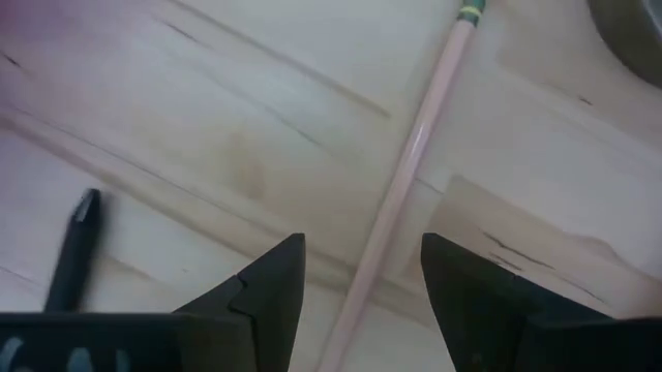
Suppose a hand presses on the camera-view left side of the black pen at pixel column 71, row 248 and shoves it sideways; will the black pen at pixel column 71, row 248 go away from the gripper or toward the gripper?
toward the gripper

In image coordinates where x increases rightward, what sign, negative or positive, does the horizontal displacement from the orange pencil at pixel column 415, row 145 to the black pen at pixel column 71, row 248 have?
negative

